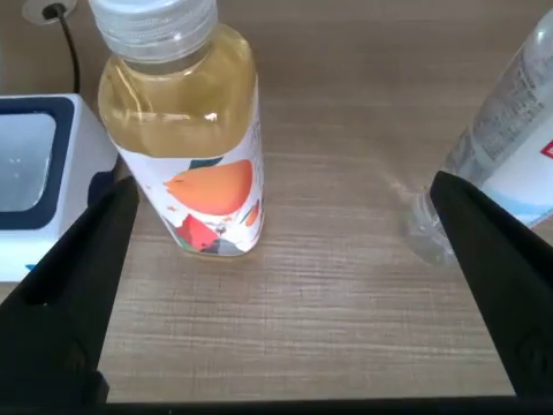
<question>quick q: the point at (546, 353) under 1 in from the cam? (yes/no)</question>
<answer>no</answer>
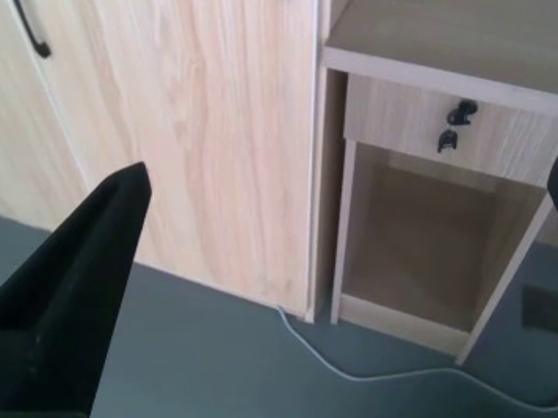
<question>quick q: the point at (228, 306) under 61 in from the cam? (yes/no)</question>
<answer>yes</answer>
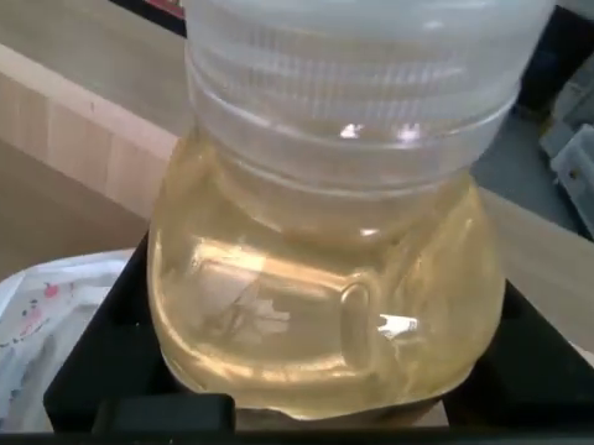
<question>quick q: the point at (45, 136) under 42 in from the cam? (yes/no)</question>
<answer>yes</answer>
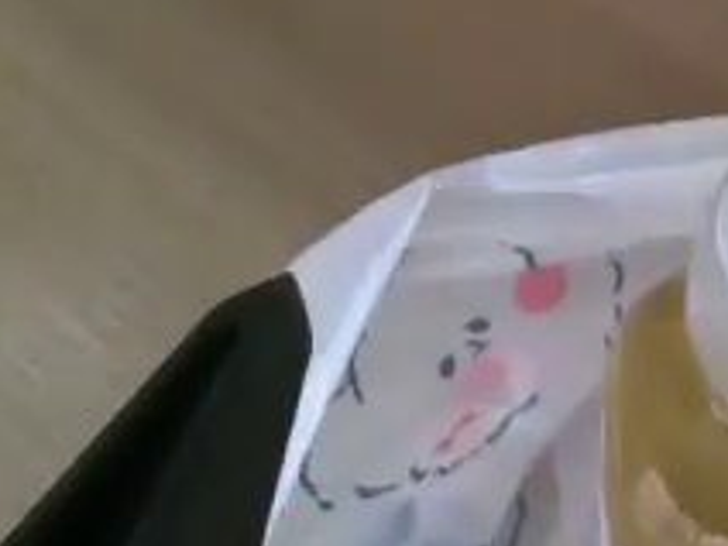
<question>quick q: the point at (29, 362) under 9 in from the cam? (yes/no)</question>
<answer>no</answer>
